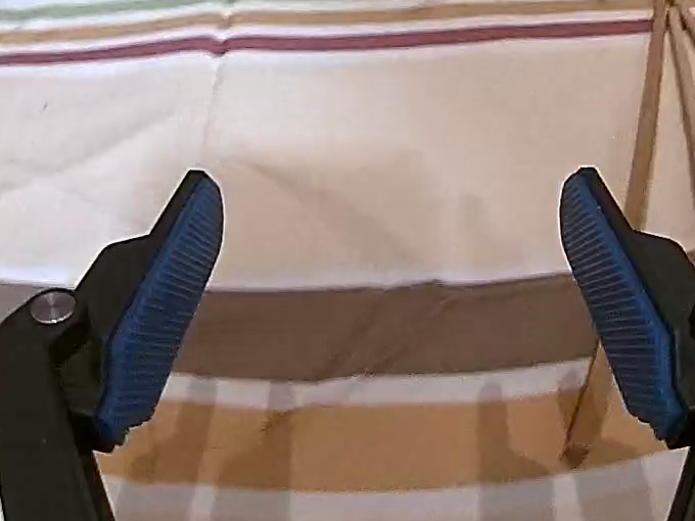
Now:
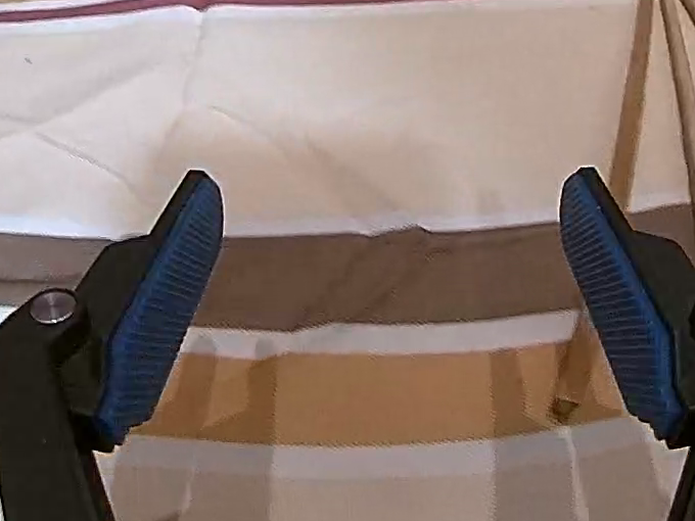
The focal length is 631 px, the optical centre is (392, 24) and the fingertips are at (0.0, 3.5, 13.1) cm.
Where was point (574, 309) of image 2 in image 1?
[587, 353]
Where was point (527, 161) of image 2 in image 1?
[541, 210]
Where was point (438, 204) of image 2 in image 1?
[455, 256]
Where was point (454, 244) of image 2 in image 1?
[471, 297]
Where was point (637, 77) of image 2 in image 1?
[648, 121]
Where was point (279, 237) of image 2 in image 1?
[298, 290]
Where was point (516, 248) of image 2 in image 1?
[533, 300]
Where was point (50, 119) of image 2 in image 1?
[68, 168]
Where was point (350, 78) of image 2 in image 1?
[365, 125]
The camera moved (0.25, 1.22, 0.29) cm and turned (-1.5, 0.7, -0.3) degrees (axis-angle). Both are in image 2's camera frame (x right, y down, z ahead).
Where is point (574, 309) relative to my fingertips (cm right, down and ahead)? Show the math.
Match in image 1: (587, 353)
Lens distortion: too large to triangulate
Estimated depth: about 14.8 cm
Right of the camera: about 4.8 cm
Down from the camera: about 7.5 cm
From the fingertips = (right, down, depth) - fingertips = (4.8, 7.5, 14.8) - (0.0, 3.5, 13.1) = (4.8, 4.0, 1.7) cm
Is that point where the fingertips would close? no
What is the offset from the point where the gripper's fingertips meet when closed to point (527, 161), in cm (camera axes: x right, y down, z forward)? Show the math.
Match in image 1: (541, 210)
Lens distortion: too large to triangulate
Estimated depth: about 19.4 cm
Right of the camera: about 4.3 cm
Down from the camera: about 4.4 cm
From the fingertips = (right, down, depth) - fingertips = (4.3, 4.4, 19.4) - (0.0, 3.5, 13.1) = (4.3, 0.9, 6.3) cm
Is that point where the fingertips would close? no
